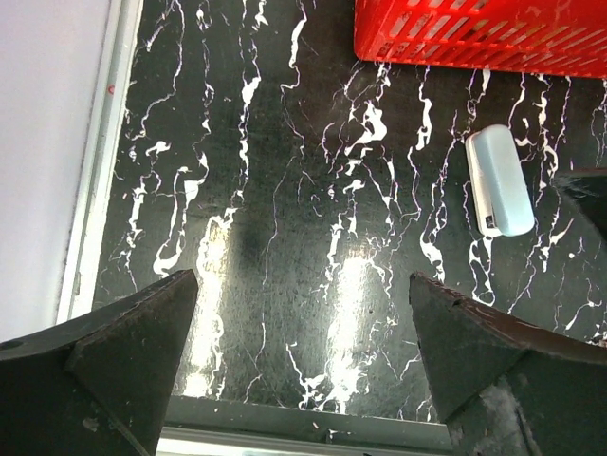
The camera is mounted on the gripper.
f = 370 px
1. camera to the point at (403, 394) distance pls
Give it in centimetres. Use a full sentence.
Along the camera's viewing axis, the point at (403, 394) is 37.6 cm out.
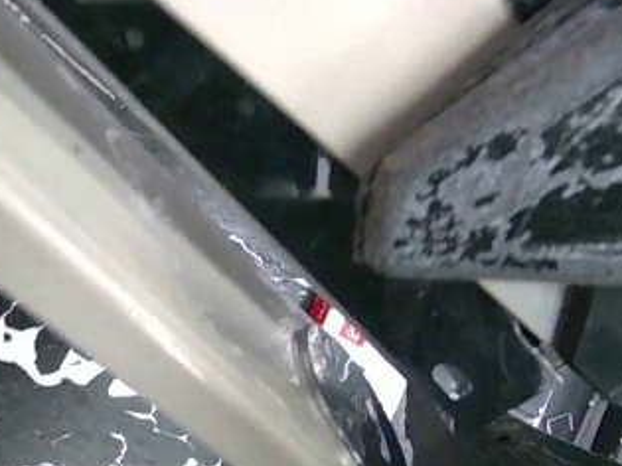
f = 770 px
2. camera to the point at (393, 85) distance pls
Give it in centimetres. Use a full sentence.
Along the camera's viewing axis, the point at (393, 85) is 7.0 cm out.
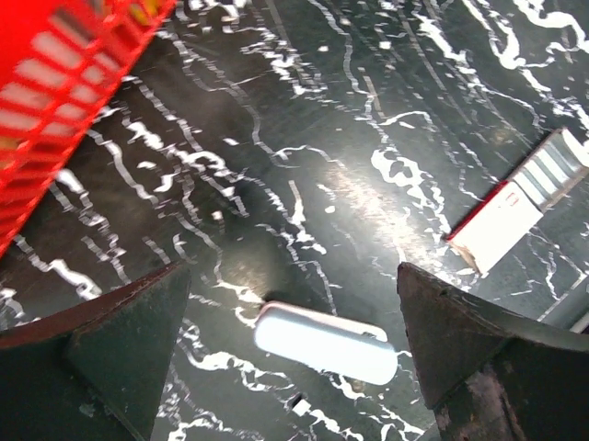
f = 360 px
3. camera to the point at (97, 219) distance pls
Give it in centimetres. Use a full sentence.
Along the camera's viewing axis, the point at (97, 219) is 28.5 cm out.
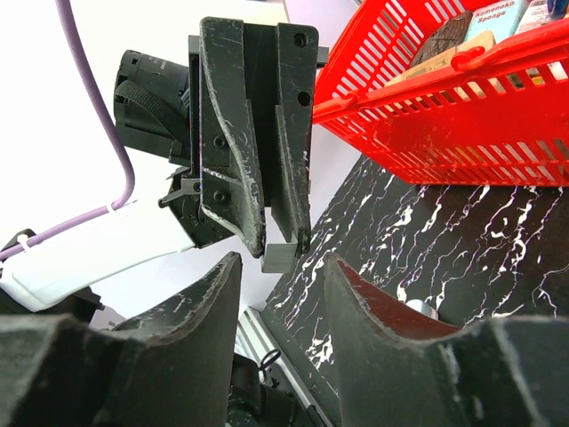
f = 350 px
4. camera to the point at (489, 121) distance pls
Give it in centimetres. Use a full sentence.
Along the camera's viewing axis, the point at (489, 121) is 34.7 cm out.
